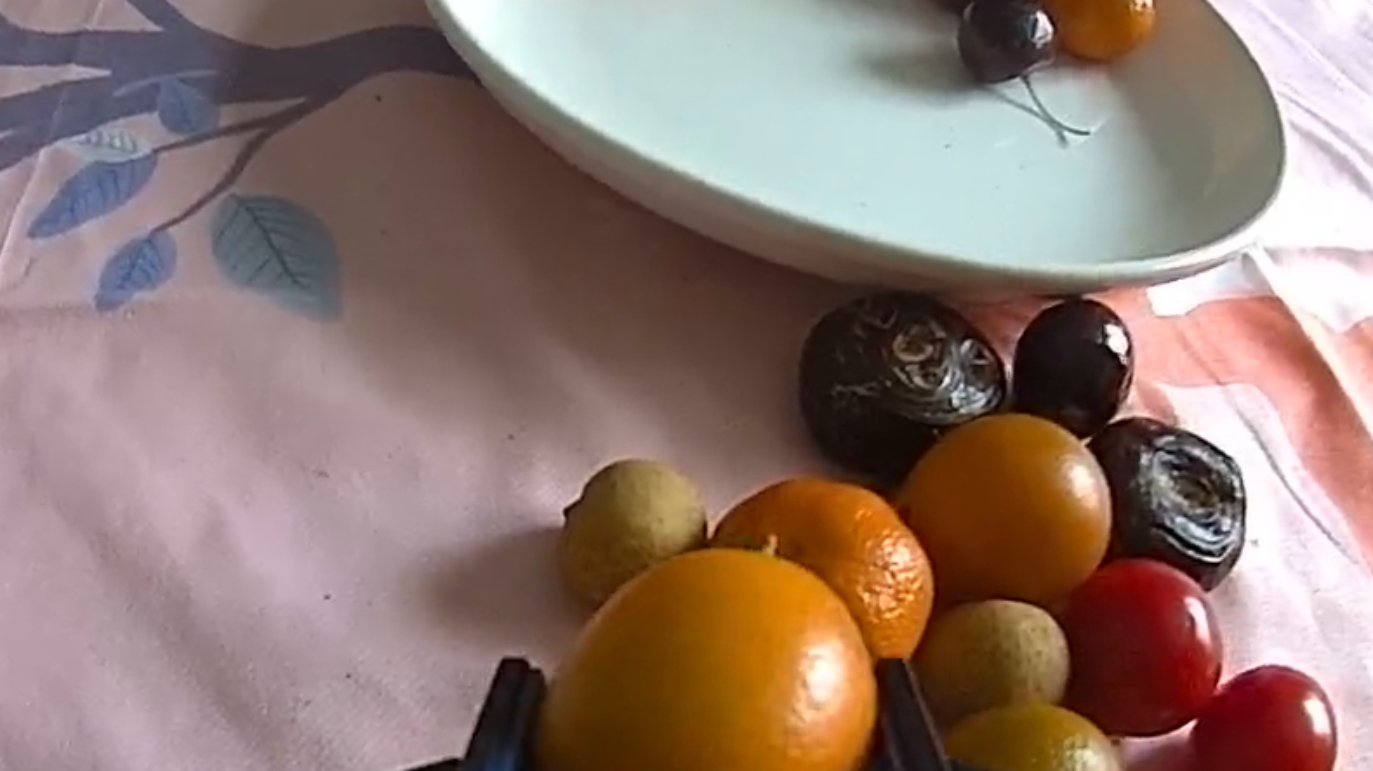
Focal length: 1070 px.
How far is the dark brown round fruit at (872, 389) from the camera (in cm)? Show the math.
Physical span ≈ 4.0 cm
Edge pixels: (810, 433), (968, 323)
Apparent span = √((968 − 810)² + (433 − 323)²) = 193 px
Depth = focal length × physical span ÷ apparent span = 1070 × 4.0 ÷ 193 = 22.2 cm
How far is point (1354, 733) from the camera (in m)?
0.19
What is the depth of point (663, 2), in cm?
29.7
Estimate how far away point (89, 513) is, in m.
0.17
